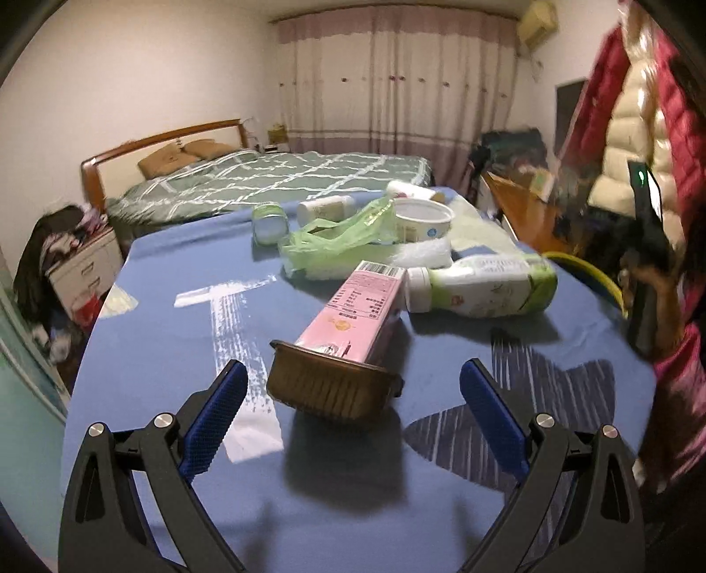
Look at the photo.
Relative to the camera, pixel <318, 67> sits at a depth of 241.1 cm.
Along the camera's viewing axis, the pink carton at <358, 309> is 16.1 cm out.
Between the white yoghurt cup at <424, 221> and the blue-clothed table at <146, 362>, the distance is 32.2 cm.
Relative to the small jar at <269, 223>, pixel <511, 150> is further back by 139.1 cm.
Along the optical axis, the green plastic bag at <336, 238> is offset behind the brown plastic tray at <331, 390> by 15.3 cm.
Of the blue-clothed table at <146, 362> and the white yoghurt cup at <424, 221>, the one farther from the camera is the white yoghurt cup.
